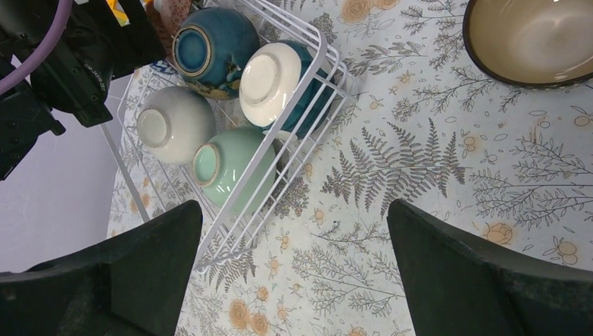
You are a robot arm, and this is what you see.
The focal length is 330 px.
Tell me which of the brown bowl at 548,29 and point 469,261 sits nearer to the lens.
The nearer one is point 469,261.
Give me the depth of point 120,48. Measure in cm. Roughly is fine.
Around 36 centimeters.
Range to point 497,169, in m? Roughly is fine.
It's 0.28 meters away.
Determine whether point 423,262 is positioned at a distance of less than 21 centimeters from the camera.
Yes
